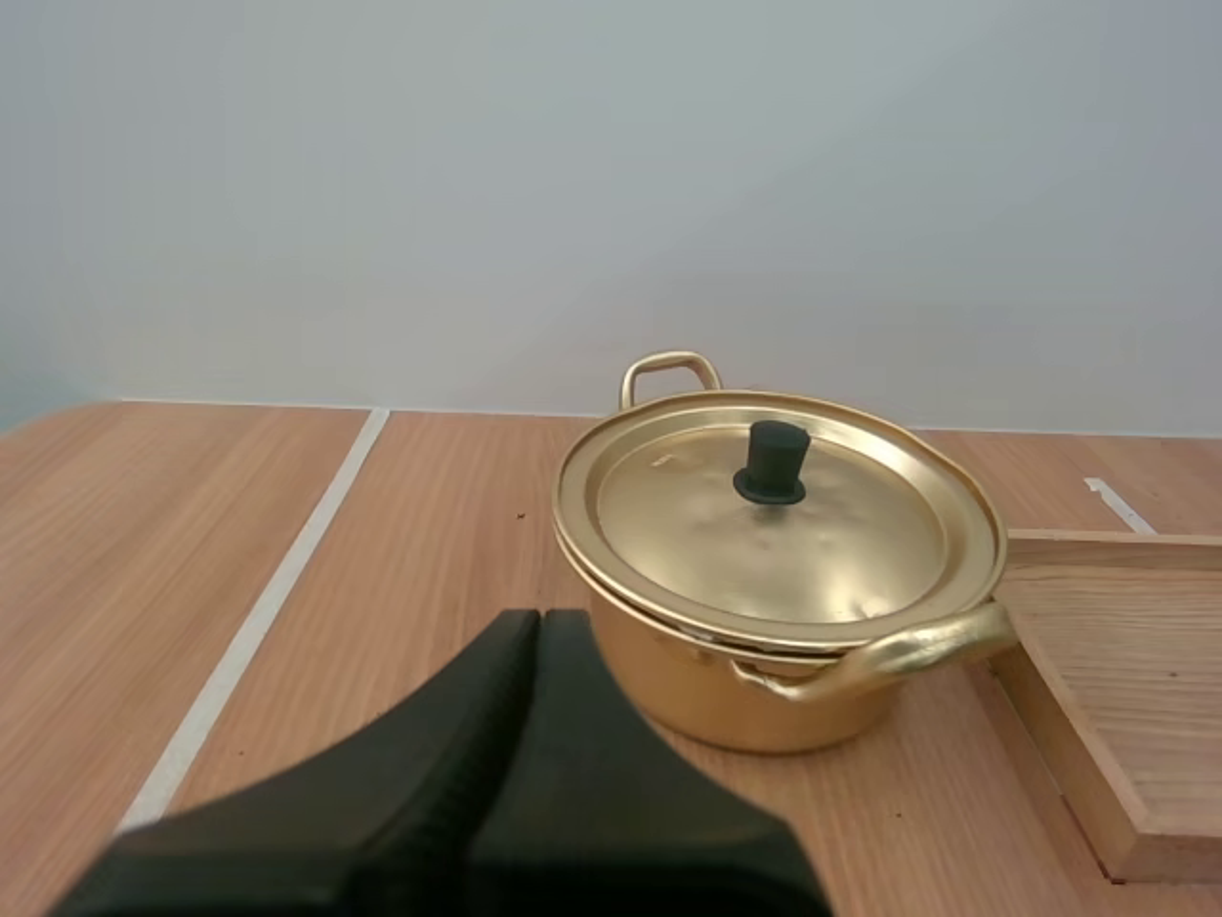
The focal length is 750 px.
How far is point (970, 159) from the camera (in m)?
0.416
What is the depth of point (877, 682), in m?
0.208
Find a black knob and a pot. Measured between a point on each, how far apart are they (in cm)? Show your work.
Black knob: at (778, 465), depth ≈ 27.6 cm
Pot: at (755, 677), depth ≈ 23.2 cm
Gap across the image ≈ 6.7 cm
Depth gap = 27.6 − 23.2 = 4.4 cm
Straight-line distance = √(gap across the image² + depth gap²) = √(6.7² + 4.4²) = 8.0 cm
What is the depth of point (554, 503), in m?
0.284
